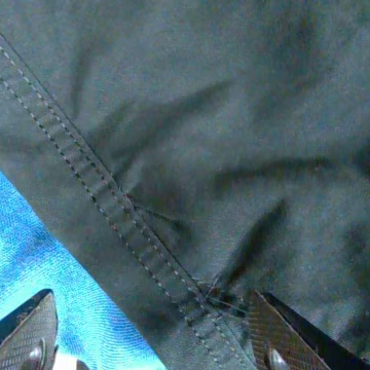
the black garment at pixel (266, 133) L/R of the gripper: Right
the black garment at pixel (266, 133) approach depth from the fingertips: 64 millimetres
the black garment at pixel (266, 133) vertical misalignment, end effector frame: Up by 32 millimetres
